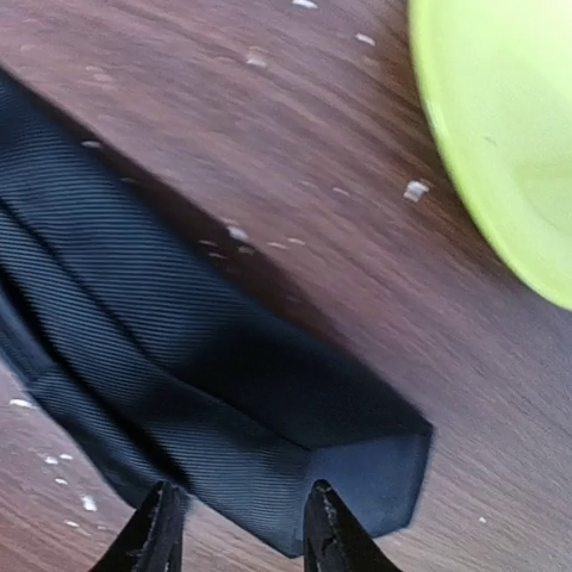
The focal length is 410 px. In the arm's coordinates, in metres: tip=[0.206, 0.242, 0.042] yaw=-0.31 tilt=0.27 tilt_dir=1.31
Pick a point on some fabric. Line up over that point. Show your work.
Fabric: at (182, 386)
Going straight down, the gripper lands at: (242, 439)
Error right in the image ≈ -0.018 m
Error up in the image ≈ 0.020 m
Image right, in the arm's axes = (cos(yaw), sin(yaw)) = (cos(-0.31), sin(-0.31)) = (0.952, -0.305)
Image up, in the arm's axes = (-sin(yaw), cos(yaw)) = (0.305, 0.952)
Move = error right · image right + error up · image up = -0.018 · (0.952, -0.305) + 0.020 · (0.305, 0.952) = (-0.011, 0.025) m
Target = tip + move = (0.206, 0.242) + (-0.011, 0.025) = (0.195, 0.267) m
Distance to move = √((-0.011)² + 0.025²) = 0.027 m
Lined up already (within 0.02 m)? 0.027 ≥ 0.02, so no
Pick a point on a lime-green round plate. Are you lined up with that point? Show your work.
Lime-green round plate: at (513, 72)
Going straight down, the gripper lands at: (242, 439)
Error right in the image ≈ 0.094 m
Error up in the image ≈ 0.122 m
Image right, in the arm's axes = (cos(yaw), sin(yaw)) = (cos(-0.31), sin(-0.31)) = (0.952, -0.305)
Image up, in the arm's axes = (-sin(yaw), cos(yaw)) = (0.305, 0.952)
Move = error right · image right + error up · image up = 0.094 · (0.952, -0.305) + 0.122 · (0.305, 0.952) = (0.127, 0.087) m
Target = tip + move = (0.206, 0.242) + (0.127, 0.087) = (0.333, 0.329) m
Distance to move = √(0.127² + 0.087²) = 0.154 m
Lined up (within 0.02 m)? 0.154 ≥ 0.02, so no
